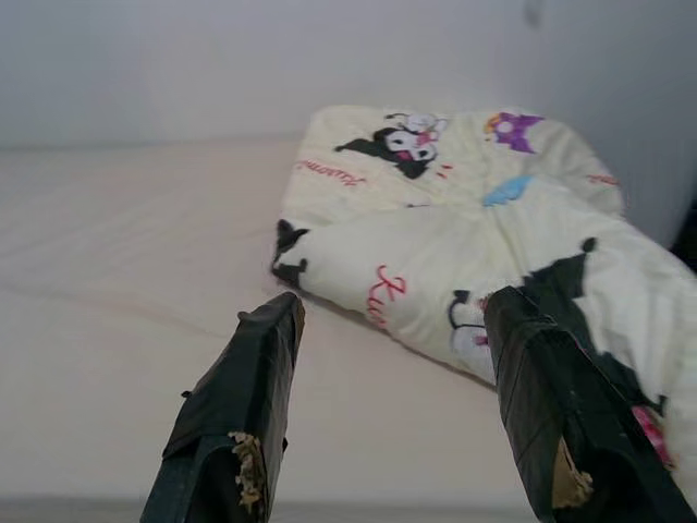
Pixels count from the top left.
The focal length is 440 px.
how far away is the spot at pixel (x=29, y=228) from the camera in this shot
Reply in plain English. 87.9 centimeters, roughly.
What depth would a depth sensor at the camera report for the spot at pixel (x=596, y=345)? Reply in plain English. I'd estimate 43.4 centimeters.
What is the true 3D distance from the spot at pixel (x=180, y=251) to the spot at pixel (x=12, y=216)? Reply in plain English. About 43.7 centimeters apart.
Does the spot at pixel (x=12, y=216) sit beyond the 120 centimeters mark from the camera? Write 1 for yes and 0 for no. 0
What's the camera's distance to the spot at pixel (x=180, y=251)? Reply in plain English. The camera is 77.3 centimeters from the spot at pixel (x=180, y=251).
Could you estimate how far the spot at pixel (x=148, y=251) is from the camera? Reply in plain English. It's about 78.7 centimeters away.
